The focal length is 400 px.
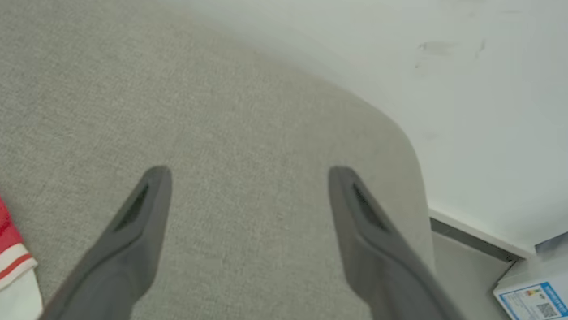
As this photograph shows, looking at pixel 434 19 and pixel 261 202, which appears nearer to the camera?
pixel 261 202

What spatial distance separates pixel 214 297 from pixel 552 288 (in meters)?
0.800

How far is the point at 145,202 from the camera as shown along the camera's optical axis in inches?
3.59

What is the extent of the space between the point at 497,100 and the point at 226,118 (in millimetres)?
475

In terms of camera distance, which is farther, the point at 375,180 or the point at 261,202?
the point at 375,180

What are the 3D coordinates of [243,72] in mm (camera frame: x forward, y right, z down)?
(398, -41, -89)

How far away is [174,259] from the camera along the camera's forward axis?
26.0 cm

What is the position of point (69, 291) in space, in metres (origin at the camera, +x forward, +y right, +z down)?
(0.068, -0.039, 0.024)

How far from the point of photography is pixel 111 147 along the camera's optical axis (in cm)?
27.7

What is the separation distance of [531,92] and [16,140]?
664 millimetres

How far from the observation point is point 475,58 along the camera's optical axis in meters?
0.582

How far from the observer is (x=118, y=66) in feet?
1.055

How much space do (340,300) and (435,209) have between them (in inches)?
24.49

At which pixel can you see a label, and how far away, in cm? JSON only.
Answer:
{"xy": [536, 304], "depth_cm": 84.0}

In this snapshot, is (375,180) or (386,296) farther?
(375,180)

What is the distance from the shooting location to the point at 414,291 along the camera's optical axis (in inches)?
2.94

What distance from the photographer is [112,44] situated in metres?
0.333

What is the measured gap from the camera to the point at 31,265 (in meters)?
0.215
